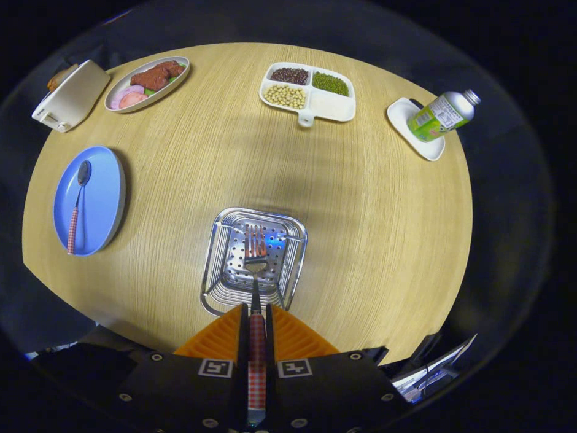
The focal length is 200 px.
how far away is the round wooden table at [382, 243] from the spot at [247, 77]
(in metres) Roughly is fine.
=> Approximately 0.39 metres.
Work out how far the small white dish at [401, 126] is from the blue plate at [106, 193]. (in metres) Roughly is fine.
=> Approximately 0.52 metres.
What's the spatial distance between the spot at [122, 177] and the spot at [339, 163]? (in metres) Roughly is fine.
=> Approximately 0.31 metres.
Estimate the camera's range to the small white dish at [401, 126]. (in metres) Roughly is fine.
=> Approximately 0.28 metres.
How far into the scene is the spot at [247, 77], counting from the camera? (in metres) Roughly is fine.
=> Approximately 0.28 metres.
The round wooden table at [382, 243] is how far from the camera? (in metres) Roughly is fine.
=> Approximately 0.26 metres.
